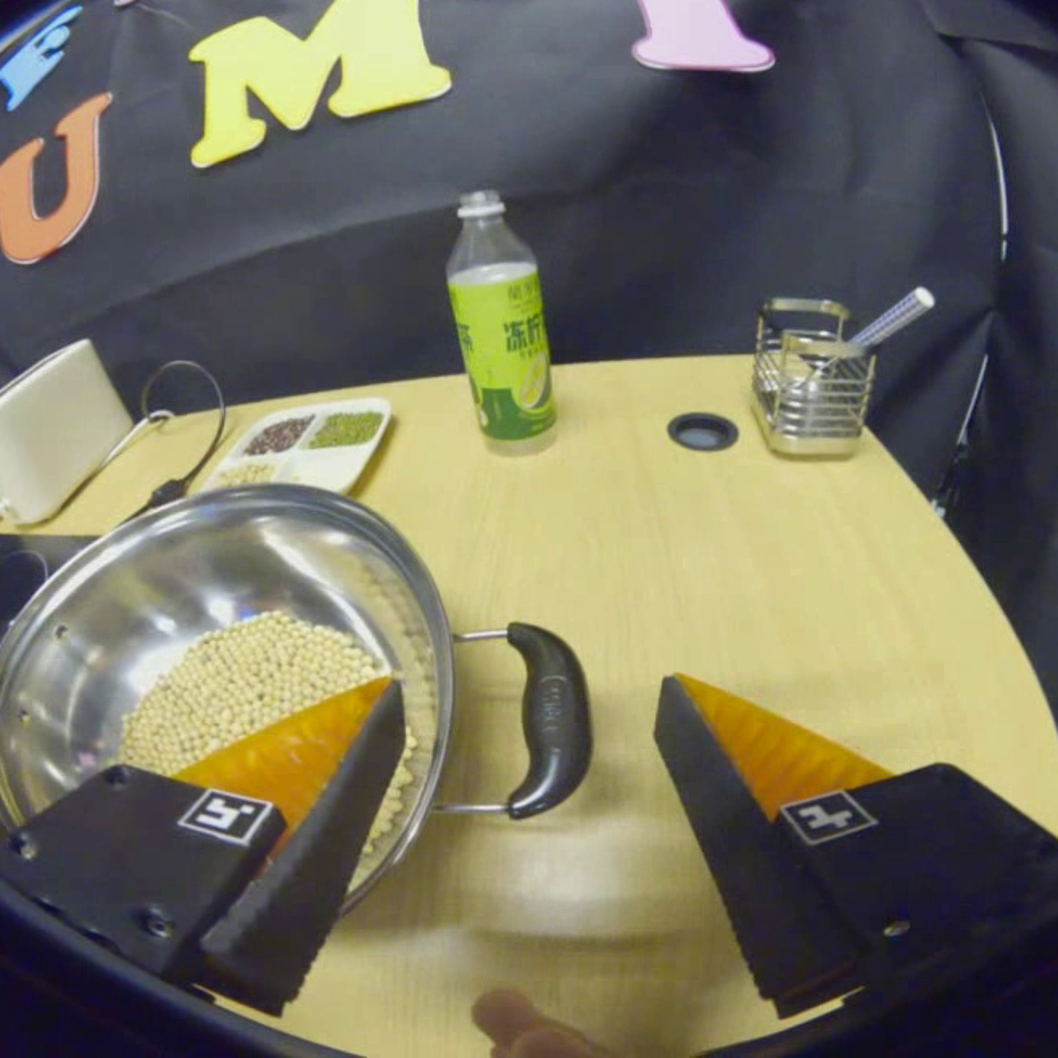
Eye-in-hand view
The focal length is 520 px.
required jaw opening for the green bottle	6.1 centimeters
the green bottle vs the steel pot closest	The steel pot
